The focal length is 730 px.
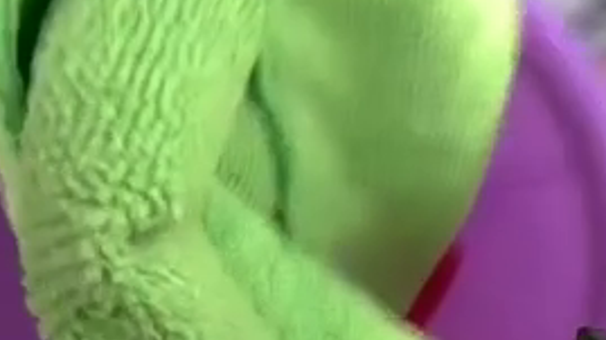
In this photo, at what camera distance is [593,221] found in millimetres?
173

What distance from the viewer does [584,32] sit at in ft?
0.92

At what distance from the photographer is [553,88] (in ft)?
0.56

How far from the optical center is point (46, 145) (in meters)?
0.08

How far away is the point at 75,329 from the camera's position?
77 mm

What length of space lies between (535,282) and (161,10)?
14.0 cm

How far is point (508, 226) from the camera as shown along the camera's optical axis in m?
0.20

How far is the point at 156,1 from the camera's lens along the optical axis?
79 mm

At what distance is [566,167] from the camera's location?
0.18 m

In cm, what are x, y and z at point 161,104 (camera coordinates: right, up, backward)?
(-1.5, 0.7, -7.8)

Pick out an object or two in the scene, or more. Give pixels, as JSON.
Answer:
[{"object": "green cloth", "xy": [248, 255]}]

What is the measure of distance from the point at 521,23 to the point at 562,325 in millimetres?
74

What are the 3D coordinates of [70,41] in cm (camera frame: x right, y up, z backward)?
(-2.4, 1.3, -7.7)
